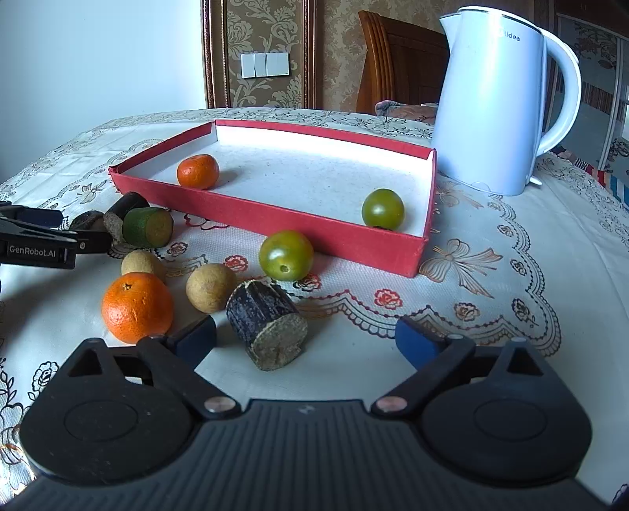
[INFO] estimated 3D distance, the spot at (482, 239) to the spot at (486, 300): 3.0 in
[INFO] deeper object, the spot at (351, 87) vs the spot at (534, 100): the spot at (351, 87)
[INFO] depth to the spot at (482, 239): 8.7 in
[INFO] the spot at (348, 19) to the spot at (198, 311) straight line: 49.5 in
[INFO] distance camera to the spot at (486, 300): 6.6 in
